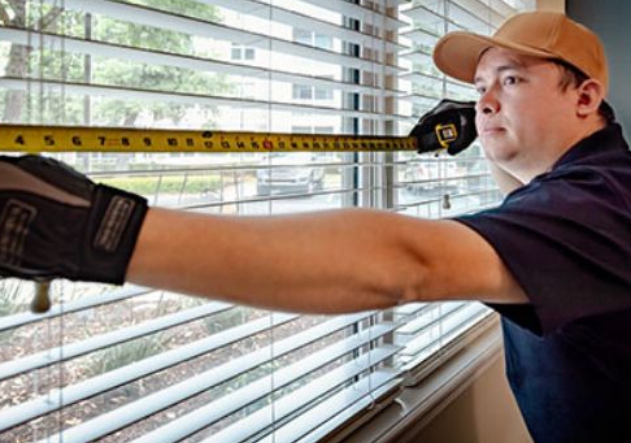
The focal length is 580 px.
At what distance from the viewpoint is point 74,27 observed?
0.76m

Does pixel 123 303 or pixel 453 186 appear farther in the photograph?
pixel 453 186

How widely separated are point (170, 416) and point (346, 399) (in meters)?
0.47

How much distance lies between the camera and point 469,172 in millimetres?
2115

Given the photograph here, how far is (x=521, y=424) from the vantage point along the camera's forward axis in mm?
2207

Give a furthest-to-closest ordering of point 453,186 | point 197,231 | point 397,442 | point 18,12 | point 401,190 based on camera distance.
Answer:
1. point 453,186
2. point 401,190
3. point 397,442
4. point 18,12
5. point 197,231

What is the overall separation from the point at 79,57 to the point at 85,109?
0.23ft

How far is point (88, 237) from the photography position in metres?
0.52

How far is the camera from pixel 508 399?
2106mm

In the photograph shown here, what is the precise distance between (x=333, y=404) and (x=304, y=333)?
0.69 ft

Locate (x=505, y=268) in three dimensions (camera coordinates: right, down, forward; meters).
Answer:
(0.25, 0.06, 0.76)

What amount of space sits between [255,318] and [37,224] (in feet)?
2.03

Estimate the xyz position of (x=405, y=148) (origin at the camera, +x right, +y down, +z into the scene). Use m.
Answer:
(0.21, -0.17, 1.36)

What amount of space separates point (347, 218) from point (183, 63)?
0.37m

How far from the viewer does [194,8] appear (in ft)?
3.16

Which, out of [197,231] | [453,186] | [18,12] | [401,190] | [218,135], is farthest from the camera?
[453,186]

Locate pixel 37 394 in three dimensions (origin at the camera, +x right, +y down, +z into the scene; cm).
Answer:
(-37, 23, 76)

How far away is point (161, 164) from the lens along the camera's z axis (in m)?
0.88

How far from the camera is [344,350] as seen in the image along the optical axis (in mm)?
1317

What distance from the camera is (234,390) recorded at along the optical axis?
3.53 ft

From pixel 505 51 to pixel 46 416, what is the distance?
3.61ft

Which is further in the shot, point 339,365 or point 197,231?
point 339,365

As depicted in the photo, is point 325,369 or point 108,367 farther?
point 325,369
